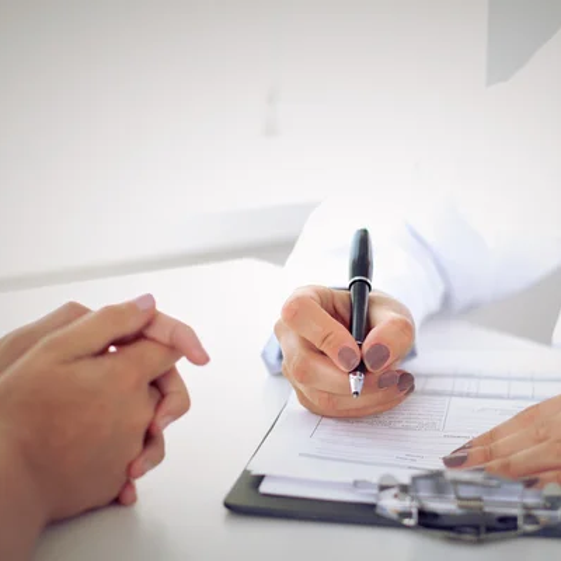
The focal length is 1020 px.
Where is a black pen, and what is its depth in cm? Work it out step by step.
Location: (359, 299)
Edge pixels: (356, 396), (362, 229)
Span in pixels = sqrt((362 - 356)^2 + (396 - 229)^2) = 167 px
Real span ≈ 9.9 cm
Distance from the camera = focal length * real span / span in pixels = 1020 * 9.9 / 167 = 60.5 cm
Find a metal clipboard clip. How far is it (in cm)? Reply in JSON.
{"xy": [470, 505], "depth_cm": 47.2}
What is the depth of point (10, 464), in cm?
45.2
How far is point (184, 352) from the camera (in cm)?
51.9
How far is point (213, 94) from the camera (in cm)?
74.6
